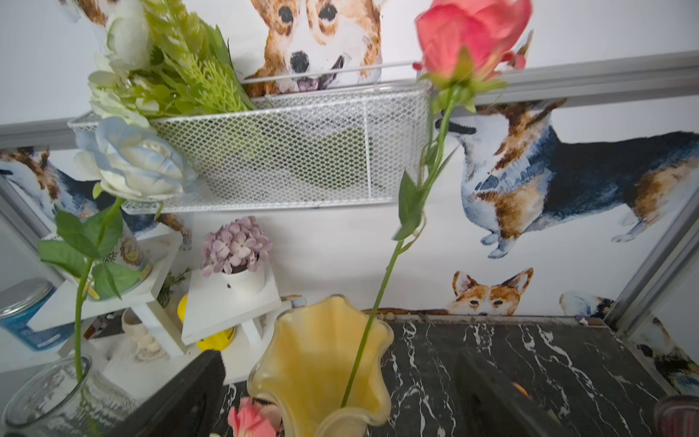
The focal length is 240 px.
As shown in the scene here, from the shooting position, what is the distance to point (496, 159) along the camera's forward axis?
1.236 ft

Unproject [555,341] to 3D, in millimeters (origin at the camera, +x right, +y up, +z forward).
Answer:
(409, -210, 461)

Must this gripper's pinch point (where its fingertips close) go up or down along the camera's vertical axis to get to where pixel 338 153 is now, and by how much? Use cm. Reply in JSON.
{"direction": "up", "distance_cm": 11.8}

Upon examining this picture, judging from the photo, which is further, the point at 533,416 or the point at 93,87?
the point at 93,87

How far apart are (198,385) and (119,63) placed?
237 millimetres

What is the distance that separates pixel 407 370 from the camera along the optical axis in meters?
0.449

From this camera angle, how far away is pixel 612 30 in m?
0.284

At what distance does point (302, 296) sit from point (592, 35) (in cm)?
61.6

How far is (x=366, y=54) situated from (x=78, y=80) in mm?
445

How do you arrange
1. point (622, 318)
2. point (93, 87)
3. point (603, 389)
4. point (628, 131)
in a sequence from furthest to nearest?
point (622, 318) → point (603, 389) → point (628, 131) → point (93, 87)

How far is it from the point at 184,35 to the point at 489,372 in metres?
0.309

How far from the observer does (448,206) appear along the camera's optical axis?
1.402 feet

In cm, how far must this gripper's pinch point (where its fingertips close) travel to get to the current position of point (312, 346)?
23.8

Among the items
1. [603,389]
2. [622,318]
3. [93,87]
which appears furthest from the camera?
[622,318]

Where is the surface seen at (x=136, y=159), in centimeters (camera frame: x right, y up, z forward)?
(-17.0, 4.9, 20.5)

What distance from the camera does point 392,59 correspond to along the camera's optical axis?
326 mm

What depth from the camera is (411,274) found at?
51.4 cm

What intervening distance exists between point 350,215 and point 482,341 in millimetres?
346

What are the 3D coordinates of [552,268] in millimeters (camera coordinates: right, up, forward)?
(408, -83, 465)

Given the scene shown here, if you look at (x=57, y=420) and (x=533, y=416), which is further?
(x=57, y=420)

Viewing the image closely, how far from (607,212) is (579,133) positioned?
0.489ft

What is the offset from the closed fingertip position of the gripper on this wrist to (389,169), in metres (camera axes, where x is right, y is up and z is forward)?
(0.053, 0.103, 0.168)

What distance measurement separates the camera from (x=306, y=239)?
500mm

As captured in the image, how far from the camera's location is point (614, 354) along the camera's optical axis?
43.2 cm

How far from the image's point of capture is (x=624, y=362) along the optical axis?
0.420 metres

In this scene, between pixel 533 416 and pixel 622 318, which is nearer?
pixel 533 416

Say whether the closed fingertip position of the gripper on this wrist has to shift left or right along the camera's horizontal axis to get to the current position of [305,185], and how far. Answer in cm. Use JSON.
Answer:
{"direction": "left", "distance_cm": 4.0}
